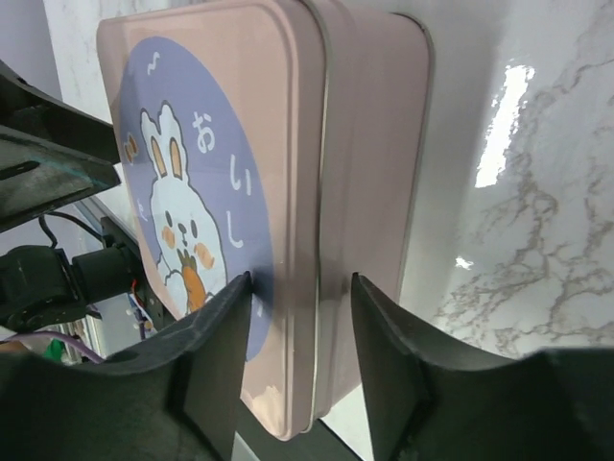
- the point at x=387, y=196 camera depth (cm): 14.7
- farther from viewpoint the point at x=110, y=191 vs the point at x=453, y=221: point at x=110, y=191
- nearer item, the point at x=84, y=249 vs the point at x=326, y=87: point at x=326, y=87
